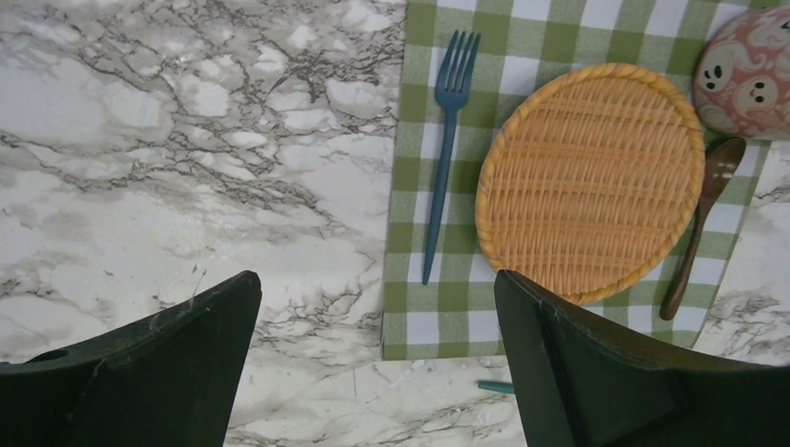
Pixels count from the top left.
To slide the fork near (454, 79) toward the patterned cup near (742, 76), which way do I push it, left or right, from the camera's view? right
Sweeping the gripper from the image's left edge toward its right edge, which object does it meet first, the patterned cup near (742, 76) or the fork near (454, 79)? the fork
